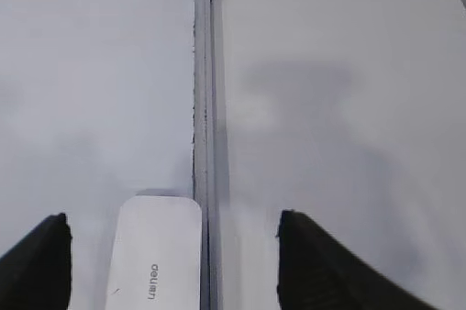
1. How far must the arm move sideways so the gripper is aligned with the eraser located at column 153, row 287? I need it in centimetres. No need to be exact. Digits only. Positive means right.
-1
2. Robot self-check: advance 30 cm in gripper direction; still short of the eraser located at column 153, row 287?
No.
